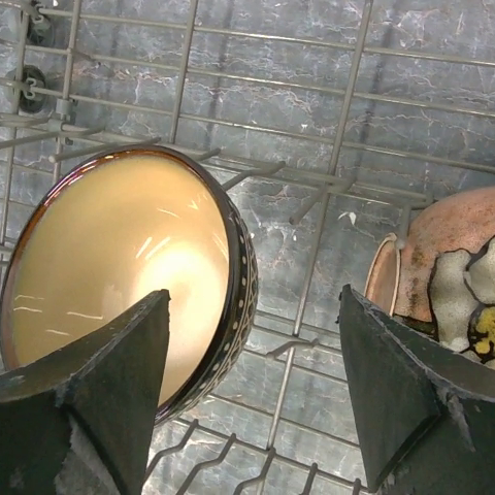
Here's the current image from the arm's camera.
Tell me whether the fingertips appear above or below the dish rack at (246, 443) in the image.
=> above
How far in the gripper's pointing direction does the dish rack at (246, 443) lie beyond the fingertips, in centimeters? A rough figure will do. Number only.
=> 2
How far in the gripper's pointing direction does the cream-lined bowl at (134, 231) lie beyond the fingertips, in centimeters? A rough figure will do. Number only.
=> 4
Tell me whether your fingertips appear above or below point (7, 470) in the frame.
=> above
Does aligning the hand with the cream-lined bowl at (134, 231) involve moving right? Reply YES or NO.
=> NO
